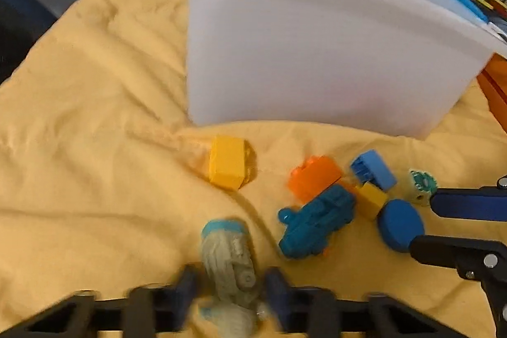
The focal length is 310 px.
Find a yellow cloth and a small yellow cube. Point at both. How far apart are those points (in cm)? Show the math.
Yellow cloth: at (77, 183), depth: about 17.6 cm
Small yellow cube: at (227, 170), depth: about 18.3 cm
Offset in the image plane: about 9.3 cm
Depth offset = 18.3 - 17.6 = 0.7 cm
Total distance = sqrt(offset in the image plane^2 + depth offset^2) = sqrt(9.3^2 + 0.7^2) = 9.3 cm
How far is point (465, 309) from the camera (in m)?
0.163
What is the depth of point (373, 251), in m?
0.182
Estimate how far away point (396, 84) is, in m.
0.192
